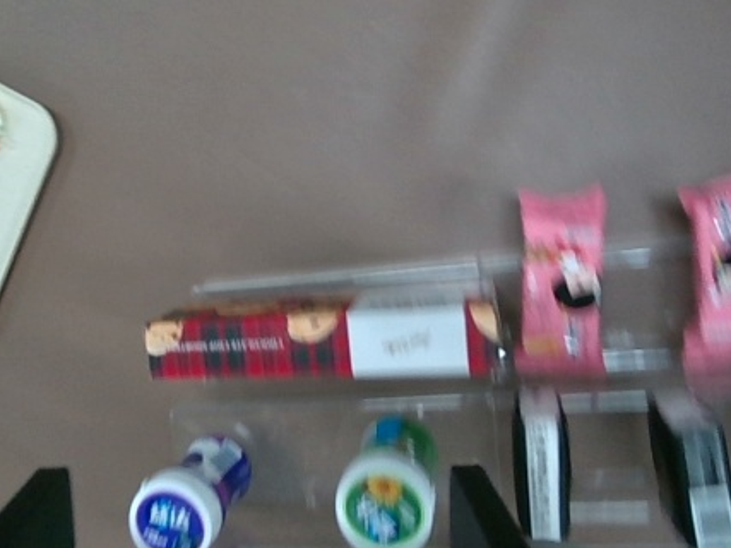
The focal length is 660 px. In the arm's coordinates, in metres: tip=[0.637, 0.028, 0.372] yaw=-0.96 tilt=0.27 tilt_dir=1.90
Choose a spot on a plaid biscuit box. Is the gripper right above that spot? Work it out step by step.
Plaid biscuit box: at (398, 331)
Where the gripper would land: (405, 308)
Offset right in the image ≈ -0.005 m
Offset up in the image ≈ -0.014 m
Image right, in the arm's axes = (cos(yaw), sin(yaw)) = (cos(-0.96), sin(-0.96)) = (0.574, -0.819)
Image up, in the arm's axes = (-sin(yaw), cos(yaw)) = (0.819, 0.574)
Move = offset right × image right + offset up × image up = -0.005 × (0.574, -0.819) + (-0.014) × (0.819, 0.574) = (-0.014, -0.004) m
Target = tip + move = (0.637, 0.028) + (-0.014, -0.004) = (0.623, 0.024) m
Length of the move = √((-0.014)² + (-0.004)²) = 0.015 m
Lined up (within 0.02 m)? 0.015 < 0.02, so yes
